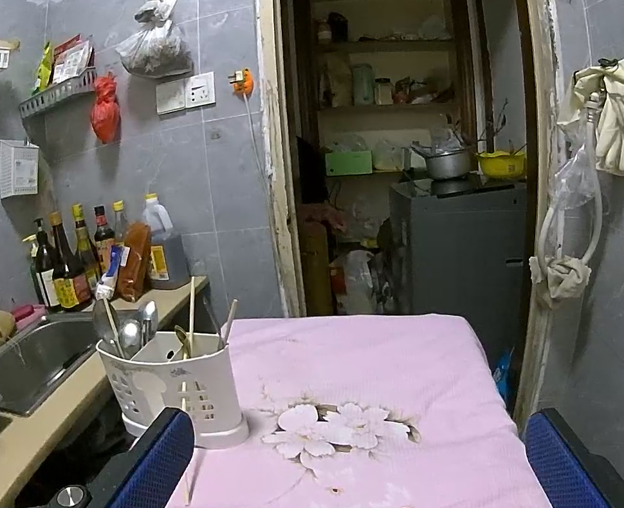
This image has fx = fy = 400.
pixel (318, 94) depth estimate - 209.4 cm
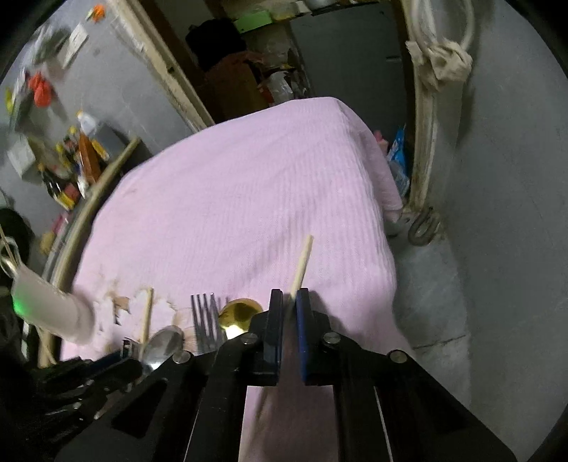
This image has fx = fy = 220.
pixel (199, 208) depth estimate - 20.2 cm
